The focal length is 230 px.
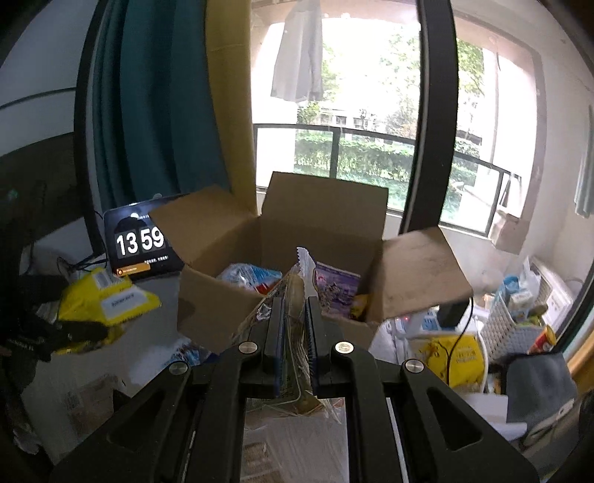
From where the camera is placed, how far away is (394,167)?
1635mm

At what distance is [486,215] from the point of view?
149.6cm

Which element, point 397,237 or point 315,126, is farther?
point 315,126

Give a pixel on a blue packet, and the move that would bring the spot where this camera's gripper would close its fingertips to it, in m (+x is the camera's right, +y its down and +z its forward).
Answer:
[249,277], offset (-0.070, 0.017, 0.219)

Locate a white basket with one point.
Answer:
[520, 320]

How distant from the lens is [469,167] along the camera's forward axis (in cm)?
141.8

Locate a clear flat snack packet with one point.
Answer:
(293, 297)

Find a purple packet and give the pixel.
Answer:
[336, 288]

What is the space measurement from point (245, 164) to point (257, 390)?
431 mm

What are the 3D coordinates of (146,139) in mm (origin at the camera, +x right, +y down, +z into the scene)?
(-342, -238, 410)

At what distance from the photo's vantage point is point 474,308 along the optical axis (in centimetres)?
38.1

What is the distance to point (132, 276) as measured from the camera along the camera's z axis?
1.381ft

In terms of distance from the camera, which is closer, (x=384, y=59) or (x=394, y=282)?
(x=394, y=282)

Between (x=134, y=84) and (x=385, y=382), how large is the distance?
25.12 inches

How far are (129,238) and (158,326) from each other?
8.82 inches

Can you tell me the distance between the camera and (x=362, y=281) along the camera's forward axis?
0.459 metres

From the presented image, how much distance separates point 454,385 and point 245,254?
1.466ft

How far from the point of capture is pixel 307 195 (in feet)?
1.553

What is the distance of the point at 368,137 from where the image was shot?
63.04 inches

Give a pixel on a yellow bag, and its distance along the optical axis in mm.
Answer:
(460,357), 229 mm

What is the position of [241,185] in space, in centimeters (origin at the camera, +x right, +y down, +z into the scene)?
(-11.0, -12.0, 46.3)

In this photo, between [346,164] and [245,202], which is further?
[346,164]
